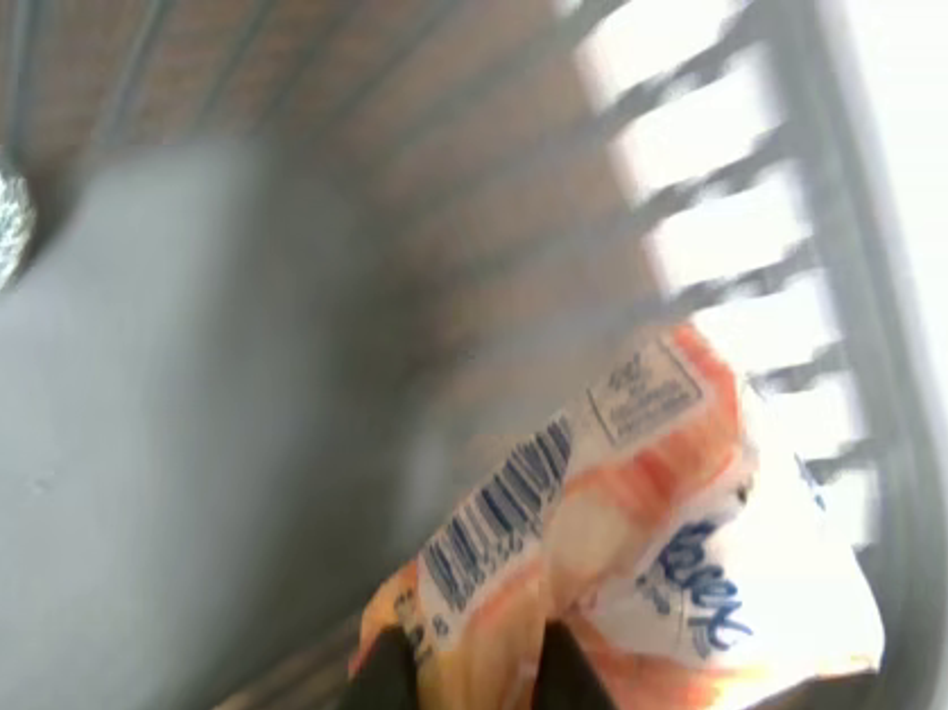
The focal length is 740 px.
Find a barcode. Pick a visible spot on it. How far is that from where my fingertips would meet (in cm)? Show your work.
Where the fingertips would meet: at (450, 668), depth ≈ 9.5 cm
Barcode: at (476, 543), depth ≈ 8.8 cm
Forward = object depth - fingertip depth = 8.8 - 9.5 = -0.7 cm
Right of the fingertips ≈ 0.3 cm
Down from the fingertips ≈ -1.8 cm
Straight-line distance = √(forward² + right² + down²) = √((-0.7)² + 0.3² + (-1.8)²) = 2.0 cm
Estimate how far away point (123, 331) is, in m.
0.316
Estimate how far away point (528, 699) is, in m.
0.075
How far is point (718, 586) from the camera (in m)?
0.086
